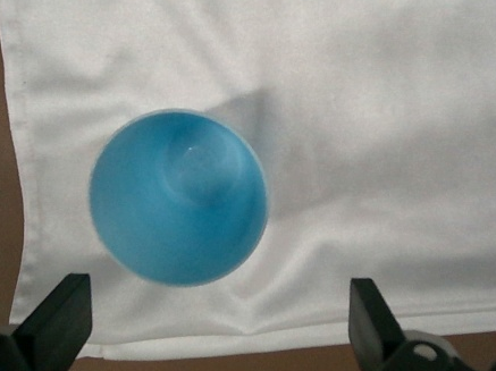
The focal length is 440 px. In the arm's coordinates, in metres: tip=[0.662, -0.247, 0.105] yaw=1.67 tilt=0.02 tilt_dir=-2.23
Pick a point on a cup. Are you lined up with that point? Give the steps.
Cup: at (179, 196)
Where the gripper would land: (226, 266)
Error right in the image ≈ -0.032 m
Error up in the image ≈ 0.016 m
Image right, in the arm's axes = (cos(yaw), sin(yaw)) = (cos(1.67), sin(1.67)) = (-0.099, 0.995)
Image up, in the arm's axes = (-sin(yaw), cos(yaw)) = (-0.995, -0.099)
Move = error right * image right + error up * image up = -0.032 * (-0.099, 0.995) + 0.016 * (-0.995, -0.099) = (-0.013, -0.033) m
New position = tip + move = (0.662, -0.247) + (-0.013, -0.033) = (0.649, -0.280) m
Distance to move = sqrt((-0.013)^2 + (-0.033)^2) = 0.035 m
Lined up (within 0.02 m)? 0.035 >= 0.02, so no
